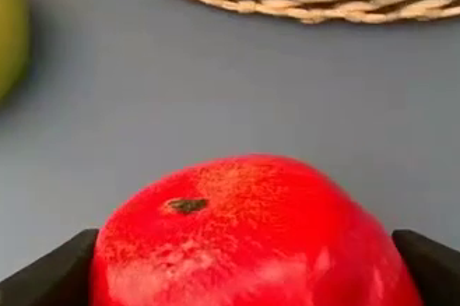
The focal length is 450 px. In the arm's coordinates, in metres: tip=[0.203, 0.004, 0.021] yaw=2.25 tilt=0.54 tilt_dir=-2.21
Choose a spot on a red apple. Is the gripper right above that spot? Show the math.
Red apple: at (263, 288)
Where the gripper would land: (251, 257)
Offset right in the picture ~ 0.005 m
Offset up in the picture ~ -0.005 m
Picture right, in the arm's axes = (cos(yaw), sin(yaw)) = (cos(2.25), sin(2.25)) = (-0.628, 0.778)
Picture up, in the arm's axes = (-sin(yaw), cos(yaw)) = (-0.778, -0.628)
Move = offset right * picture right + offset up * picture up = 0.005 * (-0.628, 0.778) + (-0.005) * (-0.778, -0.628) = (0.001, 0.007) m
Target = tip + move = (0.203, 0.004) + (0.001, 0.007) = (0.204, 0.011) m
Distance to move = sqrt(0.001**2 + 0.007**2) = 0.007 m
Lined up (within 0.02 m)? 0.007 < 0.02, so yes
